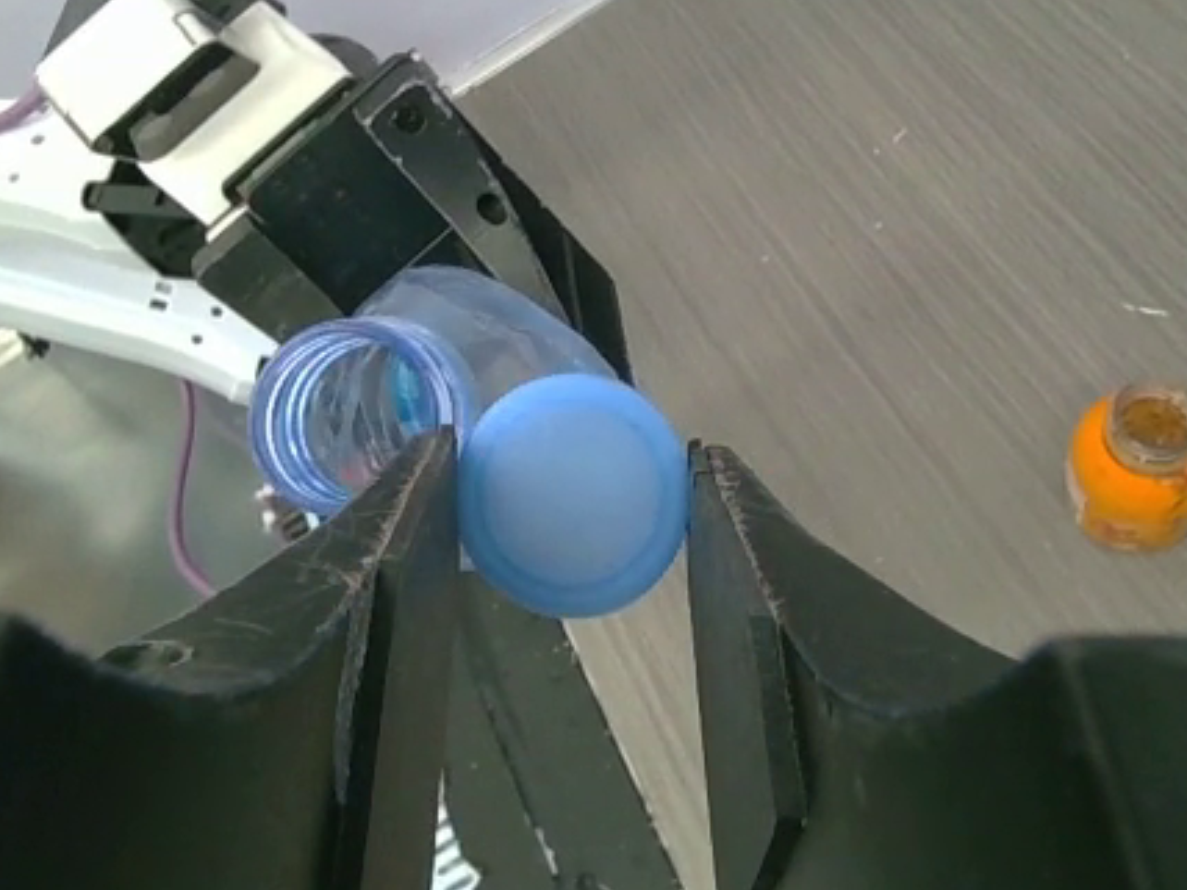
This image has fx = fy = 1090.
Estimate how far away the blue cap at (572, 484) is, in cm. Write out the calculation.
Actual size ≈ 3.0 cm
Opposite edges: (572, 375), (572, 616)
Apparent size = 616 - 375 = 241 px
Depth = focal length * actual size / apparent size = 1090 * 3.0 / 241 = 13.6 cm
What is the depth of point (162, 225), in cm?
41.6
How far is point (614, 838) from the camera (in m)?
0.570
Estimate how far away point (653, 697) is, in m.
0.596
